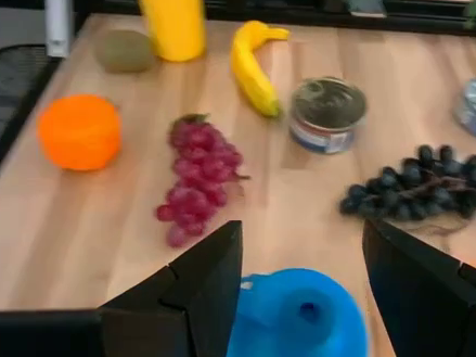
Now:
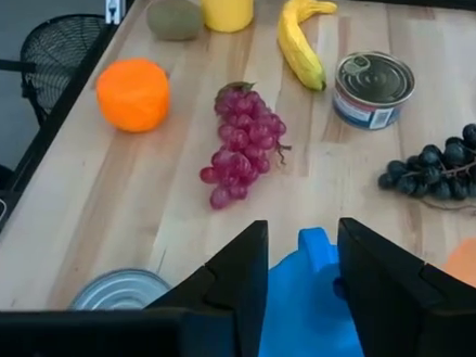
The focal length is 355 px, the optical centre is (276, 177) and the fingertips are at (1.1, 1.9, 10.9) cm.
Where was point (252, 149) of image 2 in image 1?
[208, 183]
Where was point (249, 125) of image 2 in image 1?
[204, 158]
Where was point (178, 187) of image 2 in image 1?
[131, 228]
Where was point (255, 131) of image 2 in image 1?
[210, 165]
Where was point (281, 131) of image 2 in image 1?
[238, 162]
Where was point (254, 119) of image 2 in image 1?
[209, 152]
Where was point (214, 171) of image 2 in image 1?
[169, 209]
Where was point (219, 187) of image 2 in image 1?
[176, 225]
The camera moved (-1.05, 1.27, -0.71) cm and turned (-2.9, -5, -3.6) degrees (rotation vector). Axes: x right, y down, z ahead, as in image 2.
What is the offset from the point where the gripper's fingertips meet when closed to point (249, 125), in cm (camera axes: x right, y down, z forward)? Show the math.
Match in image 1: (204, 158)
Lens distortion: small
Without the rotation = (204, 158) rotated by (2.9, 5, 3.6) degrees = (237, 137)
Disparity in x = 237 - 249 = -12 px
Pixels from centre = 237 - 276 = -39 px
Depth = (focal length × move right - pixels from centre × move ahead) / disparity = (355 × (-1.05) - (-39) × (-0.71)) / (-12) = (-372.75 - 27.69) / (-12) = -400.44 / (-12) = 33.4 cm
Right of the camera = (x - centre x) × depth / focal length = (249 - 276) × 33.4 / 355 = -2.5 cm
Down from the camera = (y - centre y) × depth / focal length = (125 - 177) × 33.4 / 355 = -4.9 cm
From the fingertips = (right, down, depth) - fingertips = (-2.5, -4.9, 33.4) - (1.1, 1.9, 10.9) = (-3.6, -6.8, 22.5) cm
If I closed now, would that point be between the fingertips? no
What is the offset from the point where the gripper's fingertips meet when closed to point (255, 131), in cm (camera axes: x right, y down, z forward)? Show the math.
Match in image 1: (210, 165)
Lens distortion: small
Without the rotation = (210, 165) rotated by (2.9, 5, 3.6) degrees = (243, 144)
Disparity in y = 144 - 131 = 13 px
Pixels from centre = 144 - 177 = -33 px
Depth = (focal length × move down - pixels from centre × move ahead) / disparity = (355 × 1.27 - (-33) × (-0.71)) / 13 = (450.85 - 23.43) / 13 = 427.42 / 13 = 32.9 cm
Right of the camera = (x - centre x) × depth / focal length = (255 - 276) × 32.9 / 355 = -1.9 cm
Down from the camera = (y - centre y) × depth / focal length = (131 - 177) × 32.9 / 355 = -4.3 cm
From the fingertips = (right, down, depth) - fingertips = (-1.9, -4.3, 32.9) - (1.1, 1.9, 10.9) = (-3.0, -6.2, 22.0) cm
If I closed now, would that point be between the fingertips? no
